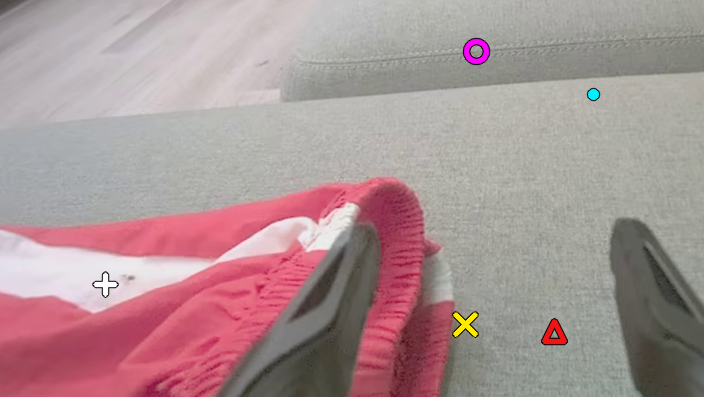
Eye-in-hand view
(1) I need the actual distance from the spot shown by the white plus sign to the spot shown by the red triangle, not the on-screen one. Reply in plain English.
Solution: A straight line from the spot shown by the white plus sign to the spot shown by the red triangle would be 191 mm long.
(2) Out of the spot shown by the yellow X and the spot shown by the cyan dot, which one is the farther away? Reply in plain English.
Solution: When the spot shown by the yellow X and the spot shown by the cyan dot are compared by camera distance, the farther is the spot shown by the cyan dot.
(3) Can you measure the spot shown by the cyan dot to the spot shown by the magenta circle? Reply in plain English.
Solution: distance from the spot shown by the cyan dot to the spot shown by the magenta circle is roughly 200 mm
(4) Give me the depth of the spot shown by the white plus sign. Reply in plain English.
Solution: By my estimate, the spot shown by the white plus sign is 275 mm from the camera.
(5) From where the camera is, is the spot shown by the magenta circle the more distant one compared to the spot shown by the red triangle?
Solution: Yes
